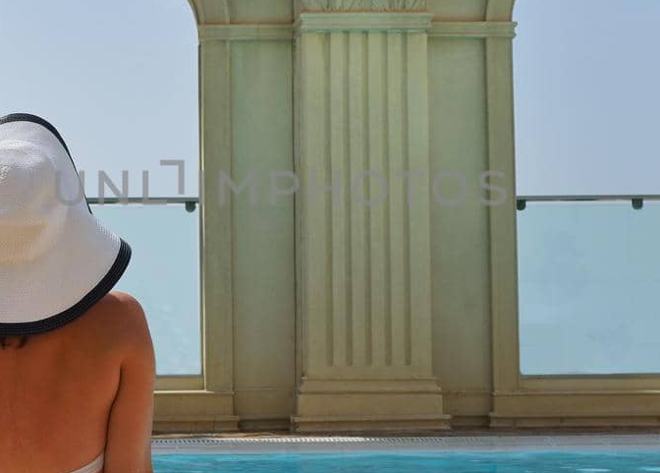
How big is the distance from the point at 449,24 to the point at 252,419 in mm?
2880

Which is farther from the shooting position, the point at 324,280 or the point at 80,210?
the point at 324,280

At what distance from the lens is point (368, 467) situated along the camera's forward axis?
7.62 meters

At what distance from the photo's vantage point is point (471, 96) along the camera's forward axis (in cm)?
997

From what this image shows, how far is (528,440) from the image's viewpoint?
8.67m

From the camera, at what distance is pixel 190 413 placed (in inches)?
382

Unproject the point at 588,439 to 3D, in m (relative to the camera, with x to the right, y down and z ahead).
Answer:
(1.47, 1.15, 8.74)

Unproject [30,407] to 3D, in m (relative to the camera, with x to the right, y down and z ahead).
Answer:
(-0.52, 0.30, 2.62)

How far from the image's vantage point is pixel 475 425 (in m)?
9.91

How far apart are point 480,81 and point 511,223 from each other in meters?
0.96

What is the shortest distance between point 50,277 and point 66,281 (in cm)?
3

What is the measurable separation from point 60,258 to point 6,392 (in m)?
0.27

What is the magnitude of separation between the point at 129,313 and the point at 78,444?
0.25 metres

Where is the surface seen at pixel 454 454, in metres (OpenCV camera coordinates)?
(0.64, 1.13, 7.94)

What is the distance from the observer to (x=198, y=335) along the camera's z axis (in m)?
10.00

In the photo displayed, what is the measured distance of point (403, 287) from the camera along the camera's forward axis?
964 cm

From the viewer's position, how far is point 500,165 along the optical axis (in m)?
9.96

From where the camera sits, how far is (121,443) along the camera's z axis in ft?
8.64

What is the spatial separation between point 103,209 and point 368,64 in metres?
2.00
